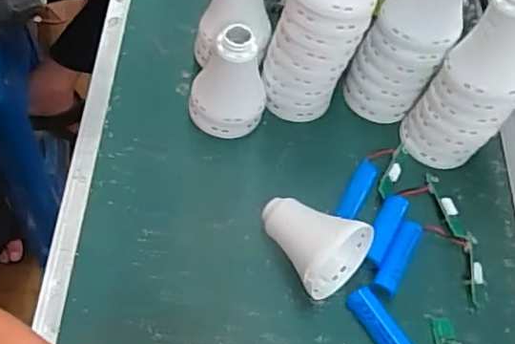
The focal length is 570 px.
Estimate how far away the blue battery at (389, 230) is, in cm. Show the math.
Edges: (400, 195), (369, 260)
Physical span ≈ 5.8 cm
Span in pixels = √((400 - 369)² + (260 - 195)²) = 72 px
Depth = focal length × physical span / span in pixels = 570 × 5.8 / 72 = 45.9 cm
